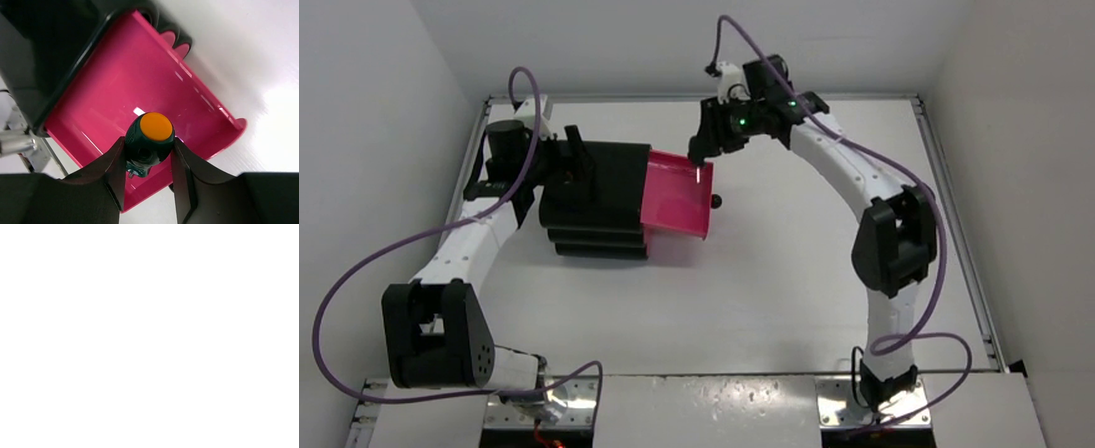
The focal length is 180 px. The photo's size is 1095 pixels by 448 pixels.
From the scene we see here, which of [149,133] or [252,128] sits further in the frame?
[252,128]

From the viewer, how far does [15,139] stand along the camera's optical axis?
0.462 m

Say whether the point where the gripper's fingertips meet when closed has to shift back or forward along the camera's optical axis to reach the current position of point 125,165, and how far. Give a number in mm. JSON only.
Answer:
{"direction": "back", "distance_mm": 28}

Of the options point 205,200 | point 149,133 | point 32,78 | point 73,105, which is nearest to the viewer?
point 205,200

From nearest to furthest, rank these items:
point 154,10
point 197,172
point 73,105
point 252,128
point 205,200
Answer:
point 205,200, point 197,172, point 154,10, point 73,105, point 252,128

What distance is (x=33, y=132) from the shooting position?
203mm

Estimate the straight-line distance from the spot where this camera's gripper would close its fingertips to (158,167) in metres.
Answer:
0.072

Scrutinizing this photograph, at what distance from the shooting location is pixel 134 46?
17.2 centimetres

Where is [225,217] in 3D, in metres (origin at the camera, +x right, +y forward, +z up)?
(0.019, 0.047, -0.026)

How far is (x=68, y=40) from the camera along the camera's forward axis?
0.528ft

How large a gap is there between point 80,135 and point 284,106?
0.272m

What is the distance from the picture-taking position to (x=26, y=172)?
54.0cm

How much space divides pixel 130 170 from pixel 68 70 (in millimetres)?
104

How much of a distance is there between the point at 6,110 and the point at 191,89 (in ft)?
1.972

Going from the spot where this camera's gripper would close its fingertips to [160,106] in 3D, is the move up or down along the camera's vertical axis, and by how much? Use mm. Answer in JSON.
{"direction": "up", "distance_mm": 30}

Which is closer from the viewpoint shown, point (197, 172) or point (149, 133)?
point (197, 172)

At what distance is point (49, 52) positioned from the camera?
0.570ft

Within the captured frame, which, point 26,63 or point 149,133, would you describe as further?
point 26,63

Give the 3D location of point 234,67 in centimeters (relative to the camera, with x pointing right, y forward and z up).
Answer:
(12.0, 26.6, 6.8)

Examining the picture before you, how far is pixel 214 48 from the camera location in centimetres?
27.7

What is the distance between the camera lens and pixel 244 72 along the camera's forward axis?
26.1 cm

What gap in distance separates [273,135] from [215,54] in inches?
5.66

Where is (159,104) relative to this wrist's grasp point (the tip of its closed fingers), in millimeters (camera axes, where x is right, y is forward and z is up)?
(10, 42, 31)

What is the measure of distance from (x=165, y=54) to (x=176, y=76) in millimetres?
23

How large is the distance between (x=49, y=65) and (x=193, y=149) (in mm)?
164

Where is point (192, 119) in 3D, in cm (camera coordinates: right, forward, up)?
(3.8, 17.9, -0.5)

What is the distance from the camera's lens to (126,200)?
0.225 metres
